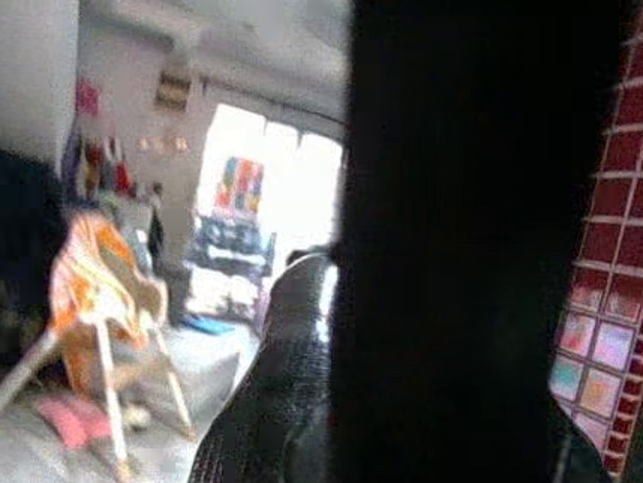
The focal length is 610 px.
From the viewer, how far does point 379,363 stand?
5.6 cm

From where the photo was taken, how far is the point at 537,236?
0.053m

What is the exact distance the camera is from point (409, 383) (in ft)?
0.178

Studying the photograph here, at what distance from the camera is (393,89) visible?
0.053 meters

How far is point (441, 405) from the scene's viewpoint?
0.054 m

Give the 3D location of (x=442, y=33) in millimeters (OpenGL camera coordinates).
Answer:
(10, 17, -51)

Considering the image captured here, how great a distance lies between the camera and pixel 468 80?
0.051 meters

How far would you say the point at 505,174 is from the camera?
0.171 feet

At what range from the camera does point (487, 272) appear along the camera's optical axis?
2.06 inches

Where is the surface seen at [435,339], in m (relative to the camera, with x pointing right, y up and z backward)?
(0.010, -0.009, -0.053)

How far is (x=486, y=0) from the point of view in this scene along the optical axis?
5.0 centimetres

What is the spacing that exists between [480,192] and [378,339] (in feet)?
0.052

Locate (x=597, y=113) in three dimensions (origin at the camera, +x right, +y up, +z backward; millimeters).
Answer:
(23, 11, -51)
